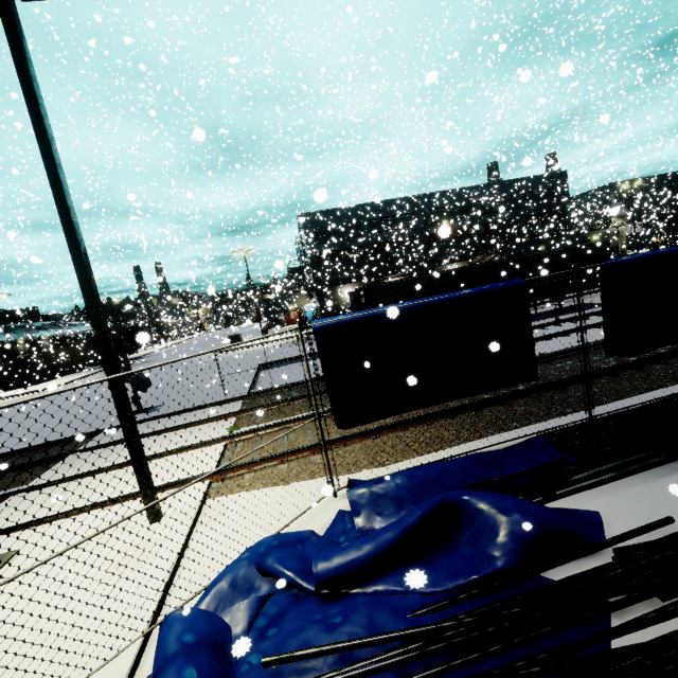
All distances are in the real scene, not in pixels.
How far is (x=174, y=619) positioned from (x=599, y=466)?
6.09m

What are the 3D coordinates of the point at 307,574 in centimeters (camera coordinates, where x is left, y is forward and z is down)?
(39, 425, 296)

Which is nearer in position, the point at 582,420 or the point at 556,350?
the point at 582,420

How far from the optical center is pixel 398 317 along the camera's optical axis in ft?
19.2

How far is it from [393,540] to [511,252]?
4579cm

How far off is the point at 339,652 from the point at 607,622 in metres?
2.56

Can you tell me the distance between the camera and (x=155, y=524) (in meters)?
6.09

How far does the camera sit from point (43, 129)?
5.28 metres

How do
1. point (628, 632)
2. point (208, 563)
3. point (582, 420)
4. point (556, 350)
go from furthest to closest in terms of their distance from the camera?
point (556, 350), point (582, 420), point (208, 563), point (628, 632)

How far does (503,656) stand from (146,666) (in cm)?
372

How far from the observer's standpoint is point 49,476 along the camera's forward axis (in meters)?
9.50

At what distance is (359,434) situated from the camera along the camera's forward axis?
311 inches

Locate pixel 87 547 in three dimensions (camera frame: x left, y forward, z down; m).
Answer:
(4.33, 5.83, 3.58)

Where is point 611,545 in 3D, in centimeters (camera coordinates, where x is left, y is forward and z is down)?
(-316, 393, 239)

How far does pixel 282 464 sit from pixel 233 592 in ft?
10.6

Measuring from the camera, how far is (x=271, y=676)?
3.21 m

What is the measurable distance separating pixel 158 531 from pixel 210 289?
434 cm

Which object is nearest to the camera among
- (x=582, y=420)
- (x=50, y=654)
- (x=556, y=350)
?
(x=50, y=654)

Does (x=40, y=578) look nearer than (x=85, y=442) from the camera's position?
Yes

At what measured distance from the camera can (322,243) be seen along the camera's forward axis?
46875 millimetres

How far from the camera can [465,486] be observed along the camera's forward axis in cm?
546

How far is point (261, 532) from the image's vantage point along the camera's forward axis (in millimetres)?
5559

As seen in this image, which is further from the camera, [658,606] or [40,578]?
[40,578]
